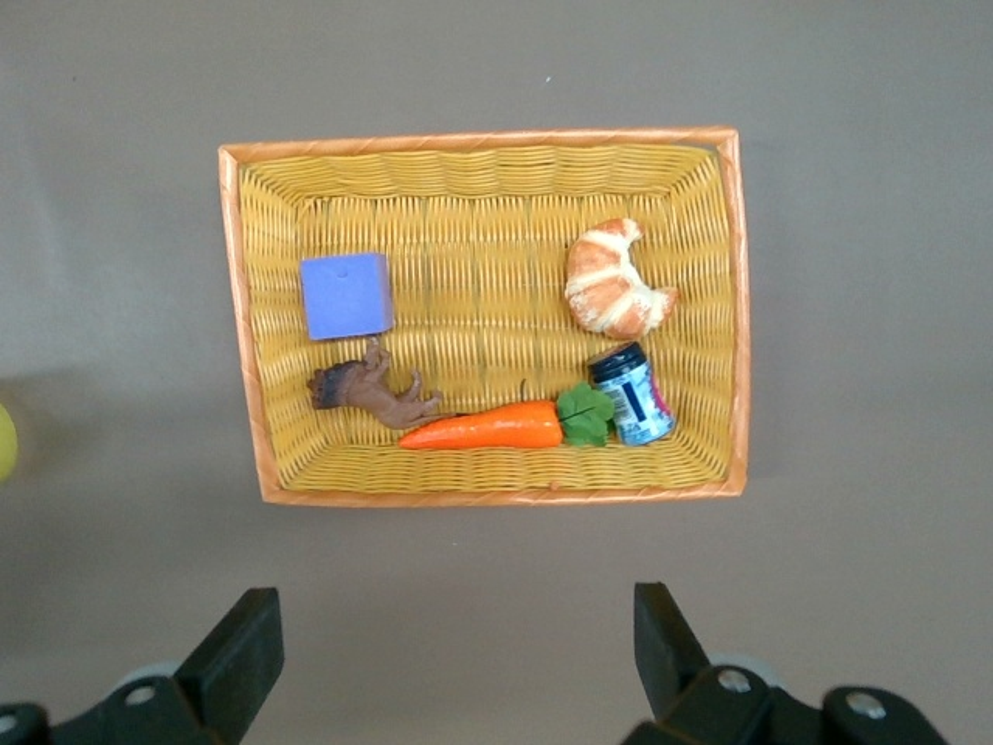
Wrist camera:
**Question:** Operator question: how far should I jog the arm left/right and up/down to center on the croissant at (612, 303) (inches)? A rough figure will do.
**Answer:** right by 4 in, up by 3 in

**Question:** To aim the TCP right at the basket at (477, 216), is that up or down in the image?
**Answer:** up

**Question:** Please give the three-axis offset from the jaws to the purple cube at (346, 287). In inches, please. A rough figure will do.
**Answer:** left by 4 in, up by 4 in, forward by 12 in

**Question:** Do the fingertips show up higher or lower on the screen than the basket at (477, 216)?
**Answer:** lower

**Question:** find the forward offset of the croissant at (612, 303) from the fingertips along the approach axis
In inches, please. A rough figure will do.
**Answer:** 13 in

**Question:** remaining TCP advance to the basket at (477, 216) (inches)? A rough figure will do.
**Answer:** 15 in

